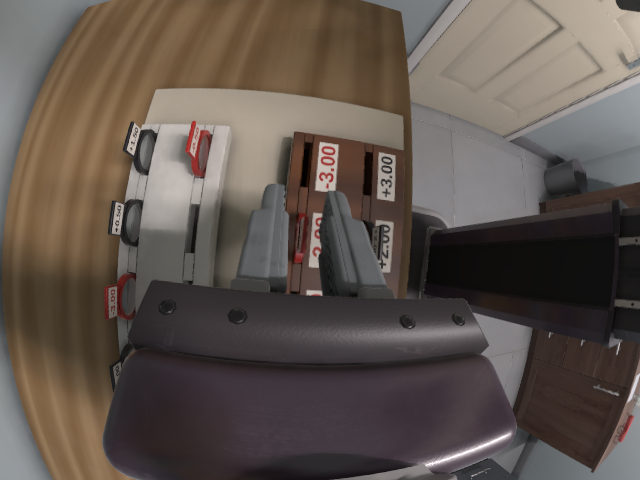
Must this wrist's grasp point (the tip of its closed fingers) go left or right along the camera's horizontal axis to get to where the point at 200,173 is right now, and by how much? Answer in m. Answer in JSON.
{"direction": "left", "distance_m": 0.082}

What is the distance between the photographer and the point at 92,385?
0.613 ft

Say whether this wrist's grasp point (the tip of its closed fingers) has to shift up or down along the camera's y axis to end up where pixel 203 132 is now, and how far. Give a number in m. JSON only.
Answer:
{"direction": "up", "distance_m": 0.063}

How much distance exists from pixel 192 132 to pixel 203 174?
0.148 ft

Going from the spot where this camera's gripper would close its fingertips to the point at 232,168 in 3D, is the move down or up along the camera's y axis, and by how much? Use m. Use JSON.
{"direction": "up", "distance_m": 0.044}

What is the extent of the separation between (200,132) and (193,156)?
0.021 meters

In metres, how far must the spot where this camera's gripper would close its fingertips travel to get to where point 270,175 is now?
0.089

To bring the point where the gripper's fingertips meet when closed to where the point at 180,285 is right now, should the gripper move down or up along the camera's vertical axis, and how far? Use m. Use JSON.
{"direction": "down", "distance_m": 0.029}

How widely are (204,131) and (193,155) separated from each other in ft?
0.087

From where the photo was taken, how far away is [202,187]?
19.7 cm

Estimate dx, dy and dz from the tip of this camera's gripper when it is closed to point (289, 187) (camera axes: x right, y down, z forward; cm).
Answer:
(-1.4, -2.3, 5.4)

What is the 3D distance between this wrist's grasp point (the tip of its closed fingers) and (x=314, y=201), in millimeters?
59

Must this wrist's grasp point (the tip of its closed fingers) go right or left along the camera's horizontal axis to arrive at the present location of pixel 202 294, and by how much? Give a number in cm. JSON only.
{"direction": "left", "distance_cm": 1.9}

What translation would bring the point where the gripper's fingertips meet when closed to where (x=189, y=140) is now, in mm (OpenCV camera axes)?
(-78, -49, 6)

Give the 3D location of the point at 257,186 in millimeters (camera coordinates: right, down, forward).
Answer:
(-53, -46, 223)

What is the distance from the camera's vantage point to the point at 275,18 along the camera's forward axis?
9.52 inches

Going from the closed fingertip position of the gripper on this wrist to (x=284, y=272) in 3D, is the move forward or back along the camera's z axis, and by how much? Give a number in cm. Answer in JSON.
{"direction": "back", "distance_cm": 6.3}

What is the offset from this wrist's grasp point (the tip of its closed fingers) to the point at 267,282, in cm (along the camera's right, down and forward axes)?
(-0.6, 3.1, -7.1)

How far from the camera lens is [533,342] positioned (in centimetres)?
124.9

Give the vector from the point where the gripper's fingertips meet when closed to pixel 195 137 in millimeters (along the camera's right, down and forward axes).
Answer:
(-77, -54, 13)
